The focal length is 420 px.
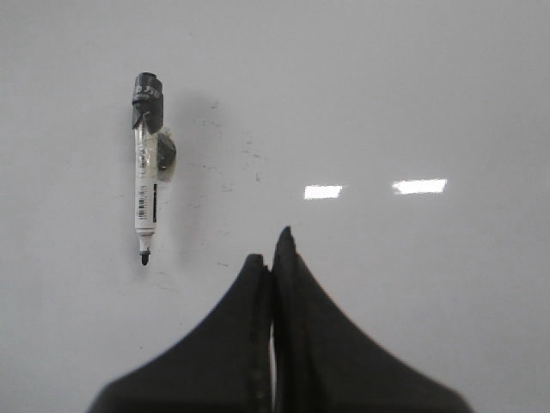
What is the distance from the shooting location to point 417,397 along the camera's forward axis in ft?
0.175

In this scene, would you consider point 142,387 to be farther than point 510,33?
No

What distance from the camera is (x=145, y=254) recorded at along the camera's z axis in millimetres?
308

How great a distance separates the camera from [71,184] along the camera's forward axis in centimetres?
32.6

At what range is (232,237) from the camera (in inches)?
12.55

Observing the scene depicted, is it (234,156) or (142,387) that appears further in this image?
(234,156)

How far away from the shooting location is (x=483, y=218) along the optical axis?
0.309 meters

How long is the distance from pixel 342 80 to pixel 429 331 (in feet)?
0.636

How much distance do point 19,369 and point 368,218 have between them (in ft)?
0.910

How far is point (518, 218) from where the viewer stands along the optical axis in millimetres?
308

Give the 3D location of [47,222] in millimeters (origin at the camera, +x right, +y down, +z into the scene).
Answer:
(-172, 25, 323)

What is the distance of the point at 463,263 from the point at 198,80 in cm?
24.1

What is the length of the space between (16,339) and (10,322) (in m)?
0.013

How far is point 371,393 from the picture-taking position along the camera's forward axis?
0.054 metres

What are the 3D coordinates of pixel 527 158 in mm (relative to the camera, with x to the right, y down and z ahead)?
(183, -22, 311)

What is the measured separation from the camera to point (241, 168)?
0.324 metres

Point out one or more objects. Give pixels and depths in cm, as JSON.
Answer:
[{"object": "marker", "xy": [144, 182], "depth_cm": 30.2}]
